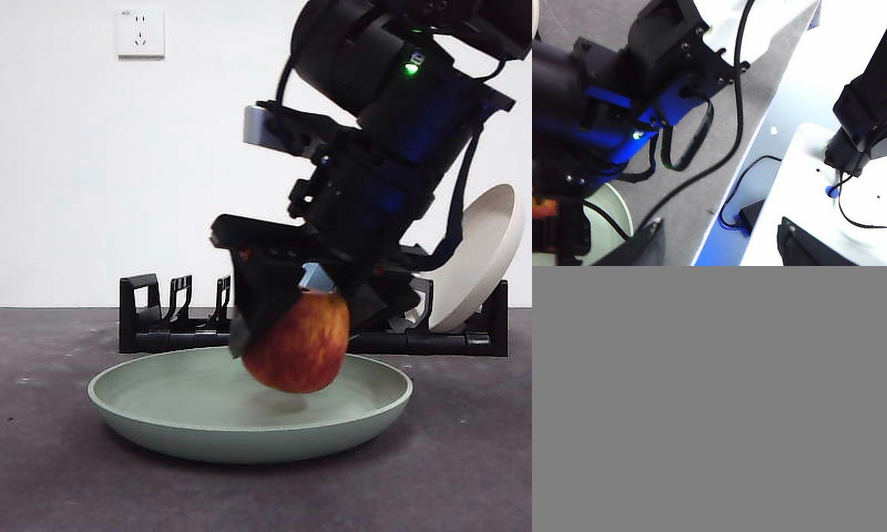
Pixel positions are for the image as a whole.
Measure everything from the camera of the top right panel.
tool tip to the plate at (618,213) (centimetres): 33.9
